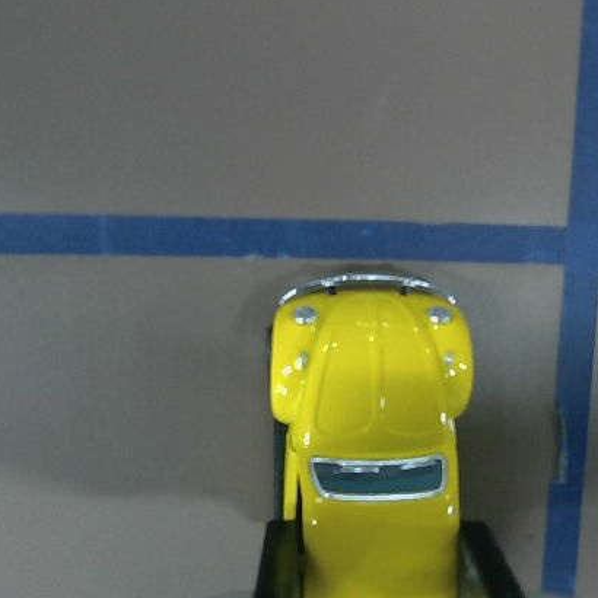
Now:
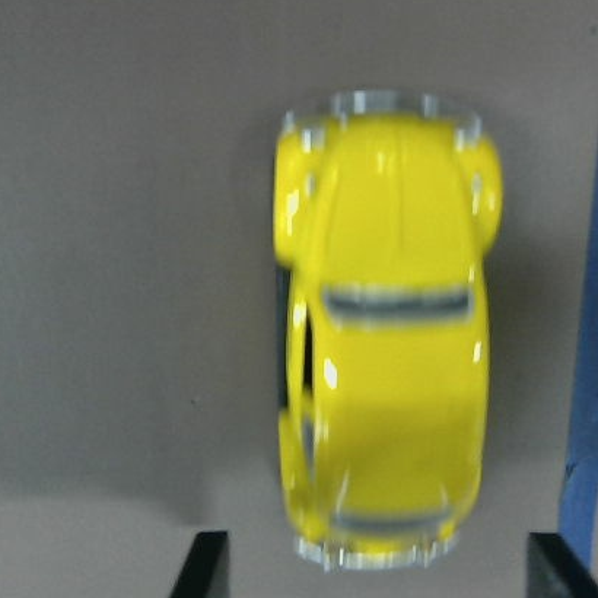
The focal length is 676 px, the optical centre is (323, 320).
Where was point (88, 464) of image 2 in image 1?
out of view
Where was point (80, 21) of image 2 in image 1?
[108, 542]
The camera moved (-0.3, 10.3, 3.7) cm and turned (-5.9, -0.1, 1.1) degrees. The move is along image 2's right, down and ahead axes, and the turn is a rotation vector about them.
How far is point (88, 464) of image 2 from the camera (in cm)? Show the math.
In image 1: out of view, so can't triangulate
Depth by eye ≈ 16.8 cm
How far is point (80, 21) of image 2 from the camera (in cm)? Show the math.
In image 1: (108, 542)
Lens distortion: small
Without the rotation = (108, 542) rotated by (5.9, 0.1, -1.1) degrees = (119, 471)
Disparity in y = 471 - 21 = 450 px
Pixels from centre = 471 - 320 = 151 px
Depth = (focal length * move down - pixels from centre * move ahead) / disparity = (676 * 10.3 - 151 * 3.7) / 450 = (6962.8 - 558.7) / 450 = 6404.1 / 450 = 14.2 cm
